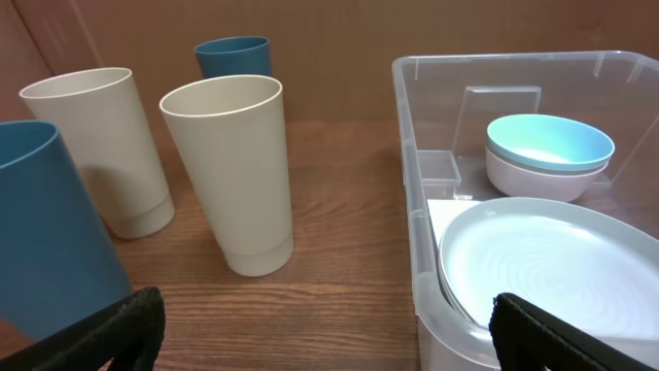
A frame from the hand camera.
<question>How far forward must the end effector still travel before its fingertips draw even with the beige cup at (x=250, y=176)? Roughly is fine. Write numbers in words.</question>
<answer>fifteen centimetres</answer>
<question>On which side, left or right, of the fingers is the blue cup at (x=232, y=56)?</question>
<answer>left</answer>
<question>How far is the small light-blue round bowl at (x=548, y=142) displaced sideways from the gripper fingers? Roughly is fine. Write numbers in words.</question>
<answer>right twenty-six centimetres</answer>
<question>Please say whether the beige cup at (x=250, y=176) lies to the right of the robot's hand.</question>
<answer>no</answer>
